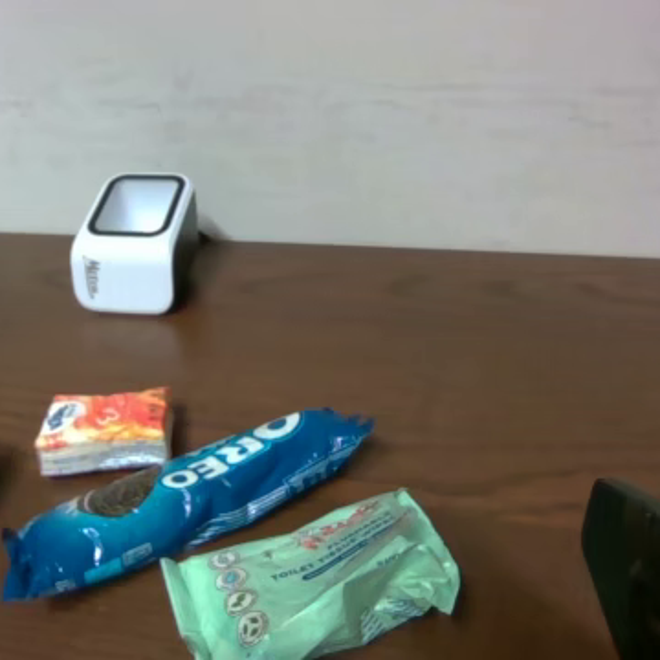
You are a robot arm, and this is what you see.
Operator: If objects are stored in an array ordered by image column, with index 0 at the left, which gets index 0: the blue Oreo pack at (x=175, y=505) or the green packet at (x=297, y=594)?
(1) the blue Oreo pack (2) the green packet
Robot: 1
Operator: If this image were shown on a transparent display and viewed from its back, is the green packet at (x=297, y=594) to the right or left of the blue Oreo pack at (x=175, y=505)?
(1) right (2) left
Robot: 2
